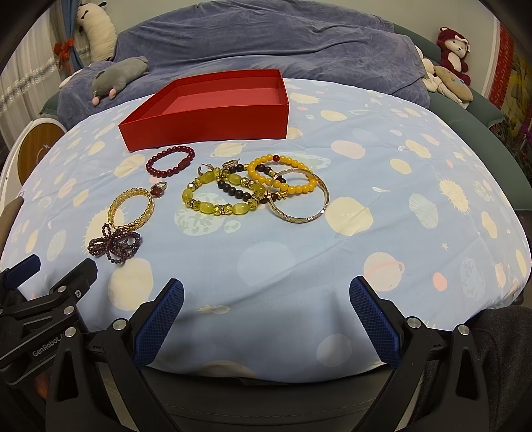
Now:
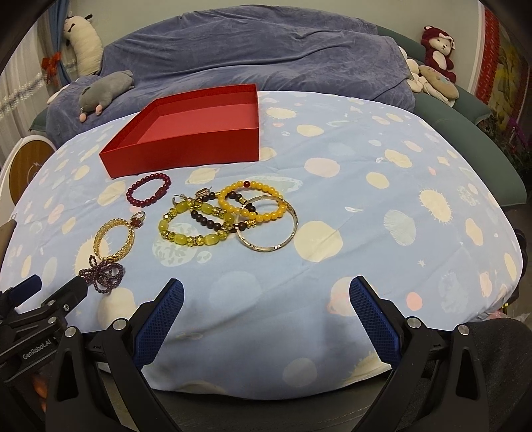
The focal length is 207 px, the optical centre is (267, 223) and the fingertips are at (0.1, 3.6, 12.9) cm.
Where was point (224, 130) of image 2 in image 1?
[252, 105]
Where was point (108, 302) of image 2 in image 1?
[121, 275]
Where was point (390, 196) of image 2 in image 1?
[413, 181]
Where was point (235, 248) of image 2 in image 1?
[266, 219]
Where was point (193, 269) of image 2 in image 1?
[220, 238]
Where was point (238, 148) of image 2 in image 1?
[265, 124]
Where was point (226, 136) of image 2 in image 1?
[256, 111]
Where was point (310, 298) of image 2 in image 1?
[344, 271]
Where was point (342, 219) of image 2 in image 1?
[371, 197]
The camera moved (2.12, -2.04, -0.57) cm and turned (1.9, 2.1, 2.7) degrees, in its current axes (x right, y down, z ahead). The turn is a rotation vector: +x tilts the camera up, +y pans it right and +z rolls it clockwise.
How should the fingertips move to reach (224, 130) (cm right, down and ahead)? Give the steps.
In image 1: (252, 105)
Lens distortion: too large to triangulate
Estimated depth ≈ 22.2 cm
Right of the camera ≈ -5.0 cm
Down from the camera ≈ -10.9 cm
Offset = (right, down, depth) - fingertips = (-5.0, -10.9, 22.2) - (0.1, 3.6, 12.9) = (-5.1, -14.5, 9.3) cm
Is that point where the fingertips would close? no
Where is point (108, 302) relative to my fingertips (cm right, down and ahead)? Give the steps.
In image 1: (121, 275)
Lens distortion: too large to triangulate
Estimated depth ≈ 14.3 cm
Right of the camera ≈ -15.1 cm
Down from the camera ≈ 7.6 cm
Offset = (right, down, depth) - fingertips = (-15.1, 7.6, 14.3) - (0.1, 3.6, 12.9) = (-15.2, 4.0, 1.4) cm
Is that point where the fingertips would close? no
